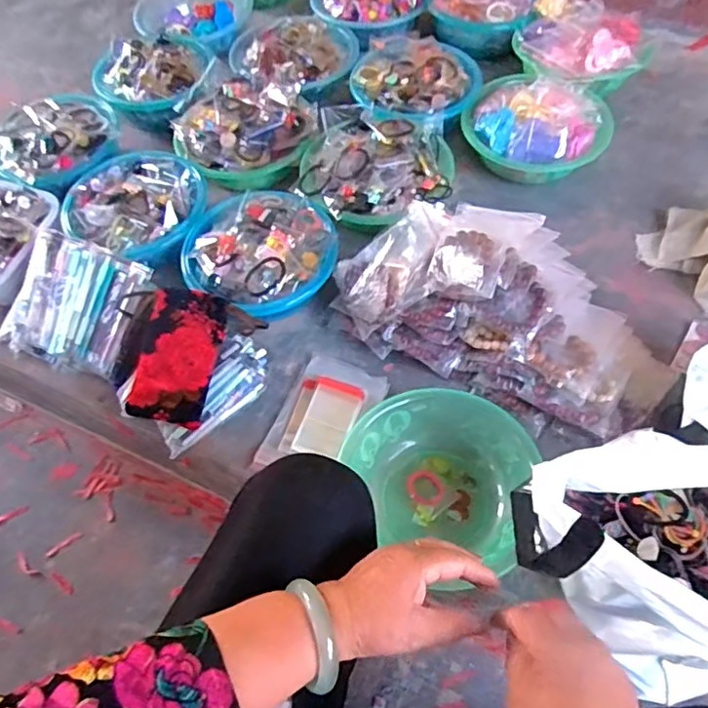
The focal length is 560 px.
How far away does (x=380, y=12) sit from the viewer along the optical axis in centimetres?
115.2

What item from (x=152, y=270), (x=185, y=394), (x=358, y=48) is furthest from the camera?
(x=358, y=48)

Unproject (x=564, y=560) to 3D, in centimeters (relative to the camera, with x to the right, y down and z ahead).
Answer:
(20.2, 19.9, 52.4)

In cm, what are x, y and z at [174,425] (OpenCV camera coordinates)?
(-23.2, 9.4, 71.8)

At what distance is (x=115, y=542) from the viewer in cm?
87.2

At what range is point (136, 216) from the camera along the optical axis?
863 millimetres

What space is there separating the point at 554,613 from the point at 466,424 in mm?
354

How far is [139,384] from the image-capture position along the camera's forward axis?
70.0 cm

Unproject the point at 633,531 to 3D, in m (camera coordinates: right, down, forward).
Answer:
(0.303, 0.194, 0.595)

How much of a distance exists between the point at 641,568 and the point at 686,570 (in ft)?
0.41

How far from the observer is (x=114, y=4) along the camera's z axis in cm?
128.9

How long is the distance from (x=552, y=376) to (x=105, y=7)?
1.23 meters

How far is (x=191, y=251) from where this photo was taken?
835 millimetres

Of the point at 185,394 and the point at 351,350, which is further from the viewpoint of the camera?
the point at 351,350

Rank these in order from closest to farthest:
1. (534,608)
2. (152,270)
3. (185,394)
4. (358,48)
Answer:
(534,608)
(185,394)
(152,270)
(358,48)

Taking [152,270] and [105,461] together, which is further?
[105,461]

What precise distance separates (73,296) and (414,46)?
0.74m

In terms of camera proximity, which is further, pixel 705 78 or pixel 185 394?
pixel 705 78

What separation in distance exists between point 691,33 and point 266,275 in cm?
102.5

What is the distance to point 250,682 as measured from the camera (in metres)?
0.33

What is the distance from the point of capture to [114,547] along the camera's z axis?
0.87 metres

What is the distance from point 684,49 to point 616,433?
91.4 centimetres

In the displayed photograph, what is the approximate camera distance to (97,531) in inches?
34.63
